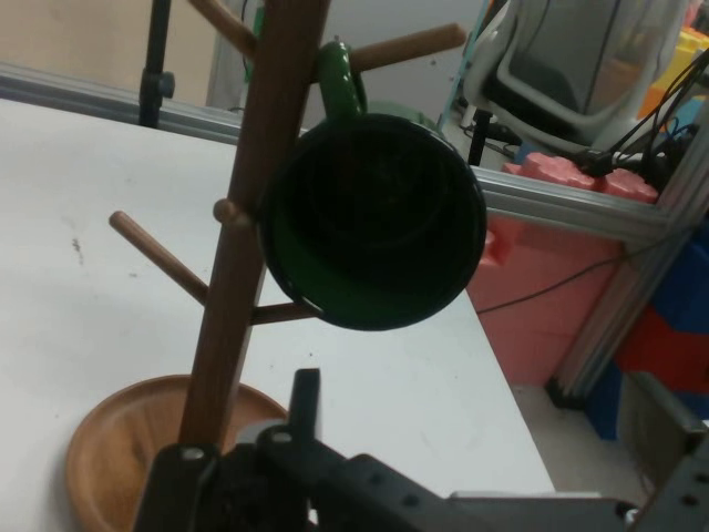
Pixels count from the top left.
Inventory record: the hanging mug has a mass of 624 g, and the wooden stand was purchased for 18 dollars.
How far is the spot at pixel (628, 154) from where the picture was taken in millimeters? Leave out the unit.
1410
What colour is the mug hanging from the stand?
Dark green
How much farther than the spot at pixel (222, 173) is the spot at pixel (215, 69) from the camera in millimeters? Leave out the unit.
331
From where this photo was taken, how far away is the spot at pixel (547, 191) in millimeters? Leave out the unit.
1186
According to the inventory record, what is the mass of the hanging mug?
The hanging mug has a recorded mass of 624 g.
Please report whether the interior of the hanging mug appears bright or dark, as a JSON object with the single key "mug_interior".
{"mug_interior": "dark"}
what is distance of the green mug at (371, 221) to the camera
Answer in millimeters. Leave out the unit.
353
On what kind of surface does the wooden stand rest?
The wooden stand rests on a flat white tabletop.
